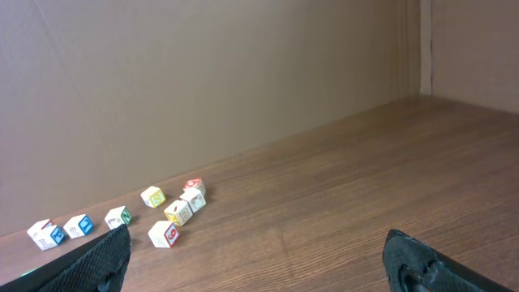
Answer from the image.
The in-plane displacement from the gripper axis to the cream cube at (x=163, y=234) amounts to 5.6 in left and 8.4 in down.
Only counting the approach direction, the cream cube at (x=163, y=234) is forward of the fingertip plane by 9.1 in.
